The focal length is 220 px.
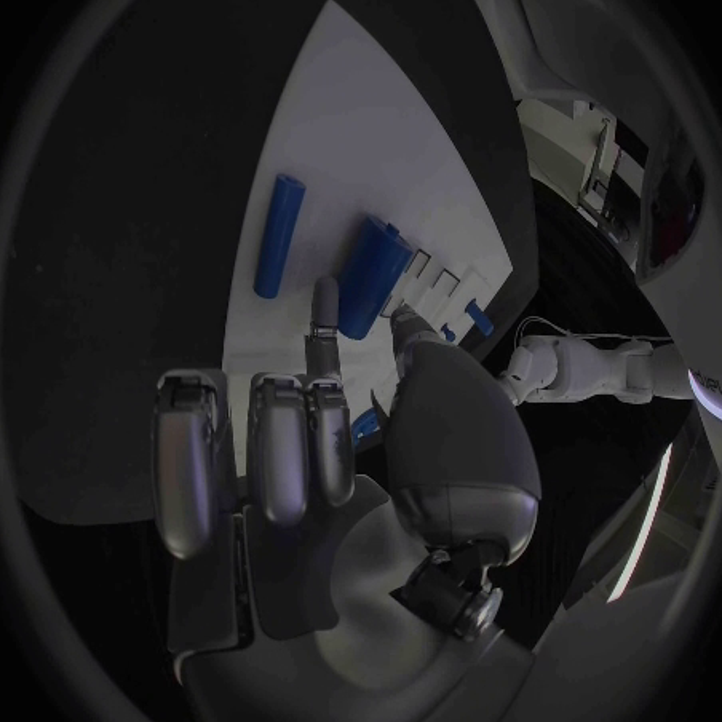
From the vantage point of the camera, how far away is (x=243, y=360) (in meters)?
0.137

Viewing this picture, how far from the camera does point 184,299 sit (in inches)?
3.71

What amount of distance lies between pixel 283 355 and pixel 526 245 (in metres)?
0.406

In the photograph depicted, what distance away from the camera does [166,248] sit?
0.239ft

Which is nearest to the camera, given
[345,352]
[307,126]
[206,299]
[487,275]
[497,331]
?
[307,126]

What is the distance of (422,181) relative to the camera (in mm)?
125

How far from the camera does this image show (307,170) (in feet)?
0.284

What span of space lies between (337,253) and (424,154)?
7.8 cm

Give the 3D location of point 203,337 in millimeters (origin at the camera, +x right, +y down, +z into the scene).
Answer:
(-101, -11, 117)

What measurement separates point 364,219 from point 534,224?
338mm

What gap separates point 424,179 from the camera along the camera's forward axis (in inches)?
4.91

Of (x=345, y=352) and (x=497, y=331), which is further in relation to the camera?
(x=497, y=331)

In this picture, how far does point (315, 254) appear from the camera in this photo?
0.396 feet

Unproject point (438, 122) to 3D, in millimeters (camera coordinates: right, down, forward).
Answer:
(51, -121, 100)

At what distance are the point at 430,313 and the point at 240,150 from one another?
0.631ft

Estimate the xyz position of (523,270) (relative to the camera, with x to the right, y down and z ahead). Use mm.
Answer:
(335, -146, 359)

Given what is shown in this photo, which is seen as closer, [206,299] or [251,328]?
[206,299]

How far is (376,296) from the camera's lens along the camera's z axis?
0.422ft

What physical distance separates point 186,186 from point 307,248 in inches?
2.75

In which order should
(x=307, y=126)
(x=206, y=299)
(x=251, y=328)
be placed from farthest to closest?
(x=251, y=328) > (x=206, y=299) > (x=307, y=126)

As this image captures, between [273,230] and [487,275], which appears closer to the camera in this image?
[273,230]

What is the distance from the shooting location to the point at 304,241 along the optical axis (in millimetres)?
111
